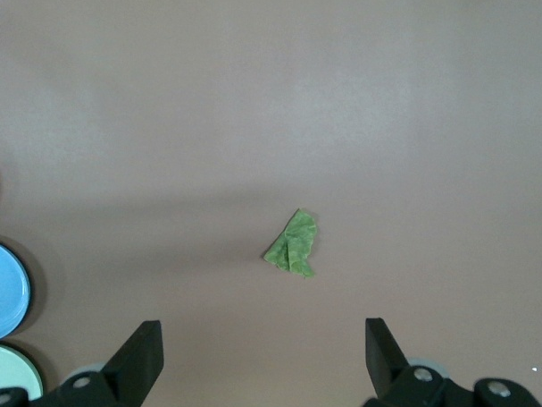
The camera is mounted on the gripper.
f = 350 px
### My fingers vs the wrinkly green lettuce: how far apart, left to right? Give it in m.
Right 0.025 m

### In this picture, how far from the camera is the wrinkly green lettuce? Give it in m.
0.609 m

